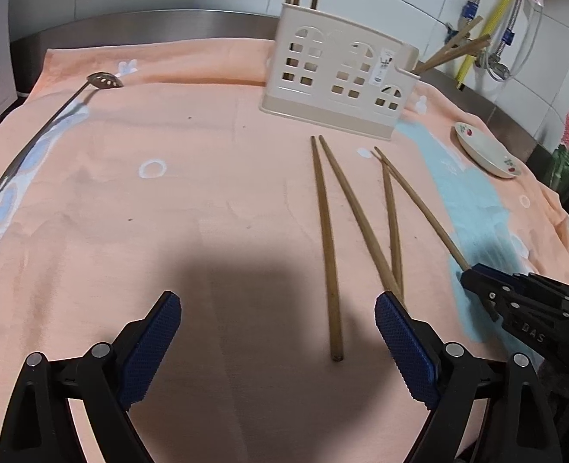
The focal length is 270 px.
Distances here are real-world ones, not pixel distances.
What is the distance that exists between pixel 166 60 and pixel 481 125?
0.685 meters

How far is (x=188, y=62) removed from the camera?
12.42 inches

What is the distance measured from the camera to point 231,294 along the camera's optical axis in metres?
0.152

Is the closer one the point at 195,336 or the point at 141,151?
the point at 195,336

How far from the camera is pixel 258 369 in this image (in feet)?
0.416

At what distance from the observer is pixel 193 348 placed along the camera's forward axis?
12.5cm

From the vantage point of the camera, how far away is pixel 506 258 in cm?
24.2

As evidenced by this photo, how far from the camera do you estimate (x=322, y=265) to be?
0.181 m

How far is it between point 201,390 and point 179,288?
0.199ft

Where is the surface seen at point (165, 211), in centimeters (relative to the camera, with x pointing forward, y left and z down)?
(17.8, 8.6, -1.4)

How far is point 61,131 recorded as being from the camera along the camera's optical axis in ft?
0.611

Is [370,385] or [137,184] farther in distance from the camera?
[137,184]

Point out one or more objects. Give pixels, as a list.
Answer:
- slotted metal spoon [47, 123]

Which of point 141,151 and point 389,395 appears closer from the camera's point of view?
point 389,395

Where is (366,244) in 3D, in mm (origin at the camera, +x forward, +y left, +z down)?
(204, -65, 10)

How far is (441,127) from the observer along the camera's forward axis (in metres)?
0.469

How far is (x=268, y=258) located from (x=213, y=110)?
0.686 ft

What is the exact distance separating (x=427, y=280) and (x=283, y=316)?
12.6 cm
